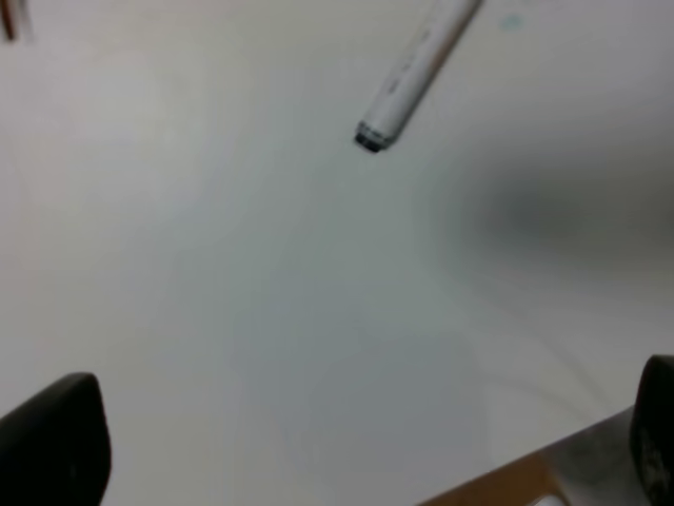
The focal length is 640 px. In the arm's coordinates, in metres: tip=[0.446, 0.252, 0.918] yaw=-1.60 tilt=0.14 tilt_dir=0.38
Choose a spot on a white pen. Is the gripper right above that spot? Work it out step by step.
White pen: at (398, 97)
Going straight down, the gripper lands at: (370, 220)
Gap right in the picture ≈ 0.011 m
Gap up in the picture ≈ 0.054 m
Picture right, in the arm's axes = (cos(yaw), sin(yaw)) = (cos(-1.60), sin(-1.60)) = (-0.029, -1.000)
Picture up, in the arm's axes = (-sin(yaw), cos(yaw)) = (1.000, -0.029)
Move = gap right × picture right + gap up × picture up = 0.011 × (-0.029, -1.000) + 0.054 × (1.000, -0.029) = (0.054, -0.013) m
Goal = tip + move = (0.446, 0.252) + (0.054, -0.013) = (0.500, 0.239) m
Distance to move = √(0.054² + (-0.013)²) = 0.056 m
Lined up (within 0.02 m)? 0.056 ≥ 0.02, so no
